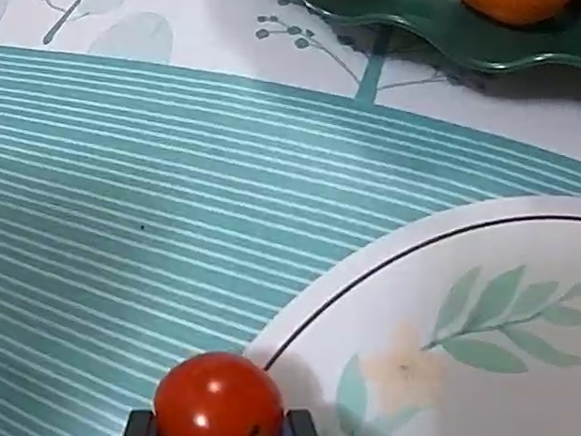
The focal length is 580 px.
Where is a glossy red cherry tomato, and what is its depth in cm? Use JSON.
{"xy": [218, 412], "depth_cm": 11.0}
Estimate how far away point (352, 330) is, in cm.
13.7
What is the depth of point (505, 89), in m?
0.158
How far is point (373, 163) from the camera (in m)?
0.155
